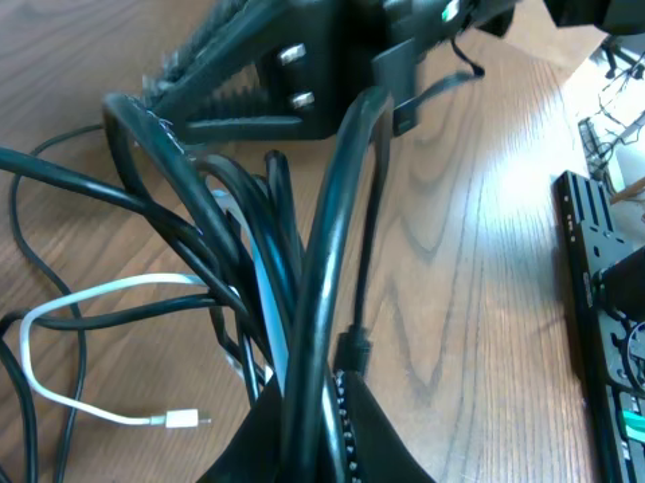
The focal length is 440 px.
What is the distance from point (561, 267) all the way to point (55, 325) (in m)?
0.492

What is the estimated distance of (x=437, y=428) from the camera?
0.336 m

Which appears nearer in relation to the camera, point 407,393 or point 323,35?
point 323,35

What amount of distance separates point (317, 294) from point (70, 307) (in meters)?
0.296

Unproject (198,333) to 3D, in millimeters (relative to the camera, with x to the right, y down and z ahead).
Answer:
(-92, 68, 322)

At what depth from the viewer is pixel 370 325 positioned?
0.371 meters

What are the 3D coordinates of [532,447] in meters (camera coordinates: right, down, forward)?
(0.169, 0.166, 0.351)

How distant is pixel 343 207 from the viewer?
7.4 cm

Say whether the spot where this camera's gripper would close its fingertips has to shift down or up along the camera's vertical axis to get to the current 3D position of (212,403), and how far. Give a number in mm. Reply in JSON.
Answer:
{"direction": "down", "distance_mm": 77}

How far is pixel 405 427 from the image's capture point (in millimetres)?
328

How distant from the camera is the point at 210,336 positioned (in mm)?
324

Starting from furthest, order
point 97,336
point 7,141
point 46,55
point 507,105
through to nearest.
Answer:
1. point 507,105
2. point 46,55
3. point 7,141
4. point 97,336

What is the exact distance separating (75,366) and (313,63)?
0.813 feet

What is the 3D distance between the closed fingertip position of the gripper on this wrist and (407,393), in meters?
0.274

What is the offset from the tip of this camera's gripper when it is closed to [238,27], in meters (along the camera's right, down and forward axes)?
(-0.029, -0.113, 0.066)

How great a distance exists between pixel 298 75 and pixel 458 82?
22.48 inches

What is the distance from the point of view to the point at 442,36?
201 millimetres

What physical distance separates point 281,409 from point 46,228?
0.334 metres

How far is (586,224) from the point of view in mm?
505

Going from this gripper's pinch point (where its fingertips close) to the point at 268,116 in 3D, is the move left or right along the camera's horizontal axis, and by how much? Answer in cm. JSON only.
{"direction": "left", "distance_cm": 2.2}

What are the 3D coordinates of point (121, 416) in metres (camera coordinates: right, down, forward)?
(-0.127, 0.111, 0.273)

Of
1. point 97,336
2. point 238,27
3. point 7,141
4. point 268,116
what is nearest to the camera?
point 238,27

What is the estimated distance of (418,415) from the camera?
0.338 meters

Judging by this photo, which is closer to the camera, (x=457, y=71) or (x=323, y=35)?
(x=323, y=35)

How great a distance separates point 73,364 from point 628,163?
288.3 cm

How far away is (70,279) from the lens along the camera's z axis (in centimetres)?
31.6

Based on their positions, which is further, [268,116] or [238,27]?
[268,116]
